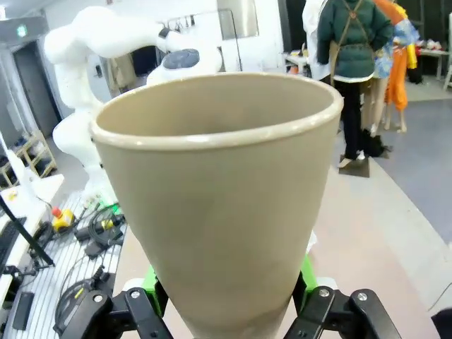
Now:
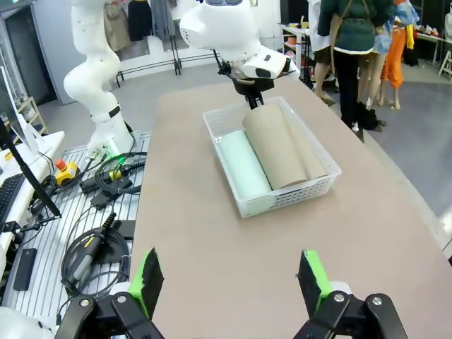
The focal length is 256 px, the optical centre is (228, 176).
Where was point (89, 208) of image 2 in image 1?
[82, 257]
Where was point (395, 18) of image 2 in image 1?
[394, 39]
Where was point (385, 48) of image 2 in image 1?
[386, 71]
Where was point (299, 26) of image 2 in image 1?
[301, 54]
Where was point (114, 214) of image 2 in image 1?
[102, 267]
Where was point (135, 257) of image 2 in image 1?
hidden
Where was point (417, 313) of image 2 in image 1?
out of view
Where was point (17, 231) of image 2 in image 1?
[16, 274]
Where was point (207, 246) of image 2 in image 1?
[177, 311]
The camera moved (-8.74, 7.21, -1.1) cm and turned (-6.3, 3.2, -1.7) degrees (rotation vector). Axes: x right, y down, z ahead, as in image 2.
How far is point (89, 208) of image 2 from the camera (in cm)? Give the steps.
In image 1: (82, 257)
Lens distortion: too large to triangulate
Depth ≈ 74.6 cm
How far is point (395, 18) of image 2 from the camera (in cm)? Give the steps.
In image 1: (394, 39)
Lens distortion: too large to triangulate
Depth ≈ 148.2 cm
